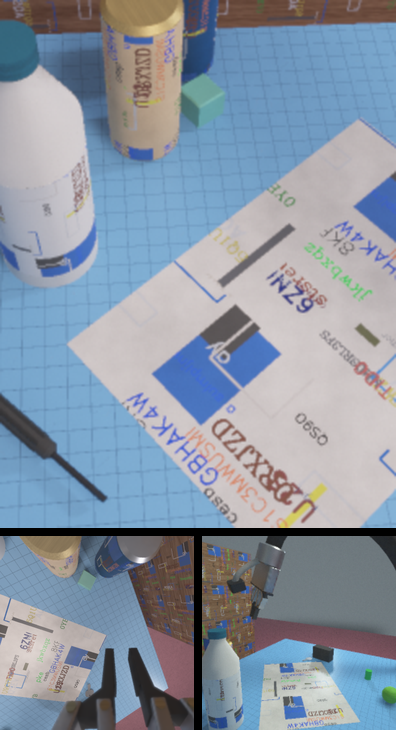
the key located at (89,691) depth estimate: 0.320 m.
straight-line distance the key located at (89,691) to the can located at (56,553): 0.314 m.
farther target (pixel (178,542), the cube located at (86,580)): Pixel (178,542).
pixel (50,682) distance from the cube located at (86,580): 0.247 m.
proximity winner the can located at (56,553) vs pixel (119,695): The can located at (56,553).
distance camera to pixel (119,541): 0.112 m.
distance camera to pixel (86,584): 0.216 m.
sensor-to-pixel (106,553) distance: 0.150 m.
